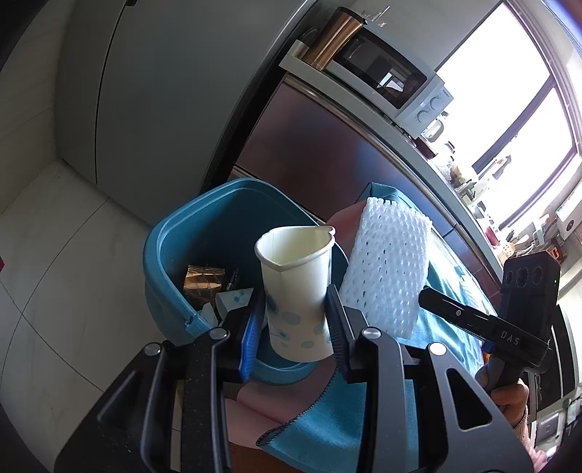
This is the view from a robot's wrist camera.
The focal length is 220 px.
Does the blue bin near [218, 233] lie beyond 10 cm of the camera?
Yes

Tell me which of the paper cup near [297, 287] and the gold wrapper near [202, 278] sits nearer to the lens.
The paper cup

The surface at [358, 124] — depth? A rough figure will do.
51 cm

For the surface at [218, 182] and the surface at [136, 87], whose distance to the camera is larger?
The surface at [218, 182]

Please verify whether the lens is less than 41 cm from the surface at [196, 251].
Yes

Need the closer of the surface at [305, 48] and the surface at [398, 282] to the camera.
The surface at [398, 282]

